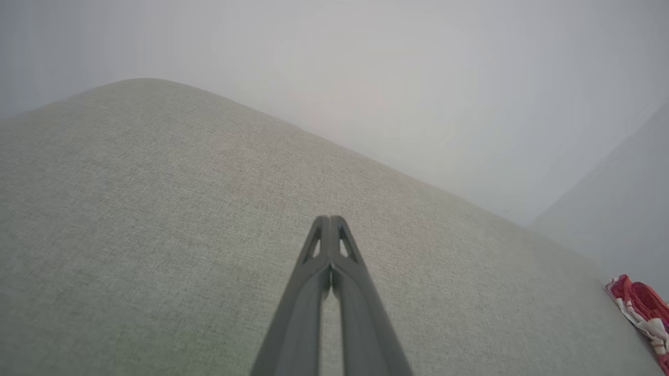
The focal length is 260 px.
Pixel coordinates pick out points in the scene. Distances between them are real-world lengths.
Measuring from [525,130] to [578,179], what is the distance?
25.0 cm

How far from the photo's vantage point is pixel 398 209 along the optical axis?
313mm

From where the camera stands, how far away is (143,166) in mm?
228

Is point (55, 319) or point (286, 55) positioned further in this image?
point (286, 55)

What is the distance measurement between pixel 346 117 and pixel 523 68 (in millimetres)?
381

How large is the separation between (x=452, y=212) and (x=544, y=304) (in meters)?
0.143

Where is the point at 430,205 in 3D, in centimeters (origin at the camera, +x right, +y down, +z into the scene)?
(13.0, 3.2, 35.0)

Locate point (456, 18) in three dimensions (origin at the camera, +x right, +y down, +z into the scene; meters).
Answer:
(0.227, -0.306, 0.470)

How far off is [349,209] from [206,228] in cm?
14.2

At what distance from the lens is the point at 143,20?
490 millimetres

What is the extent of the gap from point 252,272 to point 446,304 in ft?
0.568

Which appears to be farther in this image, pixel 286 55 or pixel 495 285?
pixel 286 55

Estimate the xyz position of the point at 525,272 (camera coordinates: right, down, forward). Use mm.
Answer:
(235, 112, 312)

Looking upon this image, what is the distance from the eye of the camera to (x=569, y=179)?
67.5 cm

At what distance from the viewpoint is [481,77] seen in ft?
1.752

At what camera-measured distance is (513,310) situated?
0.837ft

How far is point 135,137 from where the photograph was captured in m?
0.256

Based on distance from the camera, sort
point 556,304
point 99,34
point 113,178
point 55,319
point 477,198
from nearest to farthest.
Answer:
1. point 55,319
2. point 113,178
3. point 556,304
4. point 99,34
5. point 477,198

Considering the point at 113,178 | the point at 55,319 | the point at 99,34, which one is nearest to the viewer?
the point at 55,319

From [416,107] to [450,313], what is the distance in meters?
0.460

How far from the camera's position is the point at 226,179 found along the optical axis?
25.1 cm

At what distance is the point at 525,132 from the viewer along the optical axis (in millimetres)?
604

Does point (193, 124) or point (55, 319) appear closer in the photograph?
point (55, 319)
